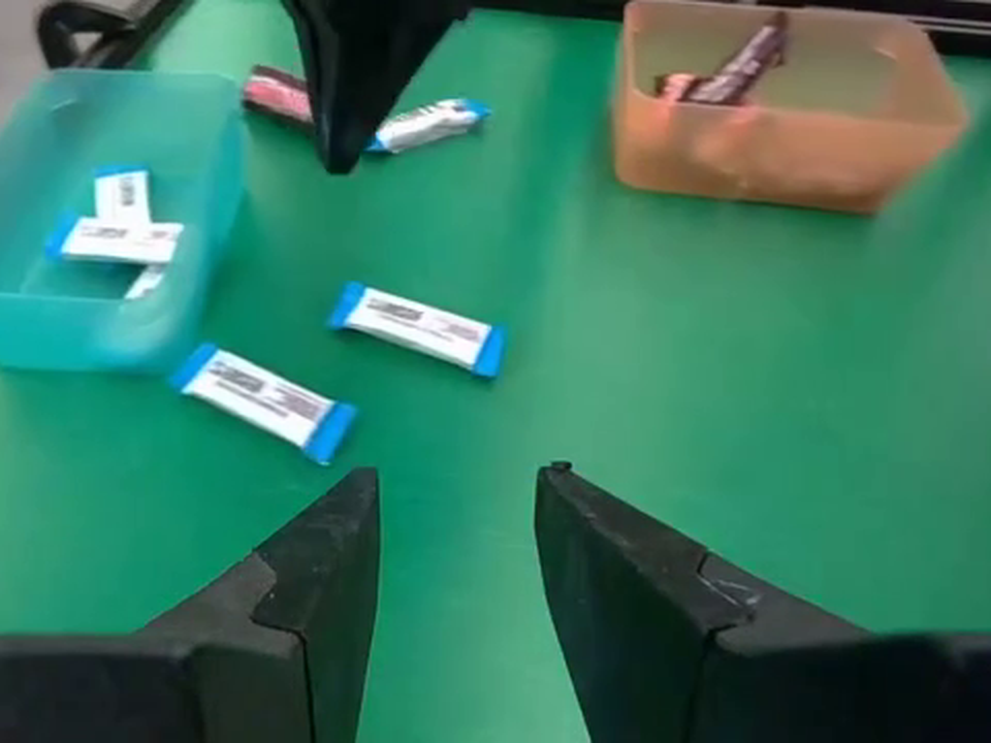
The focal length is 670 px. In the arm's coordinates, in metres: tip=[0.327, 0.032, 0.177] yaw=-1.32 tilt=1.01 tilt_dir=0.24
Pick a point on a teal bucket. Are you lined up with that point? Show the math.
Teal bucket: pixel (71, 228)
Going straight down, the gripper lands at: (425, 724)
Gap right in the picture ≈ -0.201 m
Gap up in the picture ≈ 0.257 m
Picture right, in the arm's axes = (cos(yaw), sin(yaw)) = (cos(-1.32), sin(-1.32)) = (0.248, -0.969)
Picture up, in the arm's axes = (-sin(yaw), cos(yaw)) = (0.969, 0.248)
Move = gap right × picture right + gap up × picture up = -0.201 × (0.248, -0.969) + 0.257 × (0.969, 0.248) = (0.199, 0.259) m
Target = tip + move = (0.327, 0.032) + (0.199, 0.259) = (0.526, 0.291) m
Length of the move = √(0.199² + 0.259²) = 0.327 m
Lined up (within 0.02 m)? 0.327 ≥ 0.02, so no
